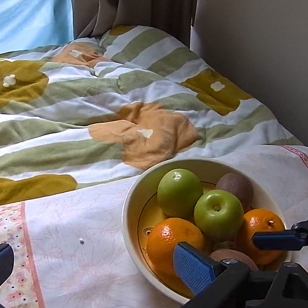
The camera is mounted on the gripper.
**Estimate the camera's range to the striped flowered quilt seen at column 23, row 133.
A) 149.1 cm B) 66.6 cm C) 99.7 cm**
B)

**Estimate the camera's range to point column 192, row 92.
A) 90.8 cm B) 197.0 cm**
A)

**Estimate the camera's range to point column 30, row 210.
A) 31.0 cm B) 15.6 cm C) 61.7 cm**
A)

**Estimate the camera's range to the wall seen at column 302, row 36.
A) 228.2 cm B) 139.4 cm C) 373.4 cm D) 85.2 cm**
D)

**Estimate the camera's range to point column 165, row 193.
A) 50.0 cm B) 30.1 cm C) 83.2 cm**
B)

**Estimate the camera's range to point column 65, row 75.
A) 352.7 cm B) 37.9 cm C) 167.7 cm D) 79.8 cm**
D)

